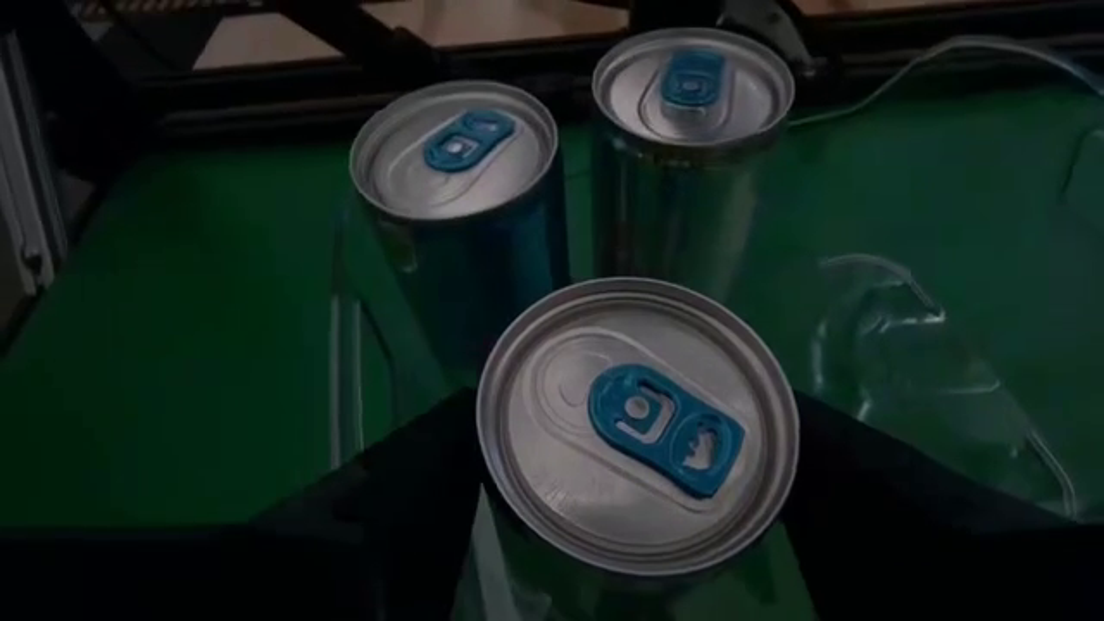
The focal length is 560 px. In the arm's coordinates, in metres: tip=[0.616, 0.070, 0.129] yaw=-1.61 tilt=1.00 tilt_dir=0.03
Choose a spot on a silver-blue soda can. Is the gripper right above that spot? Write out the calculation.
Silver-blue soda can: at (639, 423)
Going straight down, the gripper lands at: (609, 408)
Gap right in the image ≈ 0.005 m
Gap up in the image ≈ -0.014 m
Image right, in the arm's axes = (cos(yaw), sin(yaw)) = (cos(-1.61), sin(-1.61)) = (-0.039, -0.999)
Image up, in the arm's axes = (-sin(yaw), cos(yaw)) = (0.999, -0.039)
Move = gap right × image right + gap up × image up = 0.005 × (-0.039, -0.999) + (-0.014) × (0.999, -0.039) = (-0.014, -0.004) m
Target = tip + move = (0.616, 0.070) + (-0.014, -0.004) = (0.602, 0.066) m
Length of the move = √((-0.014)² + (-0.004)²) = 0.015 m
Lined up (within 0.02 m)? 0.015 < 0.02, so yes
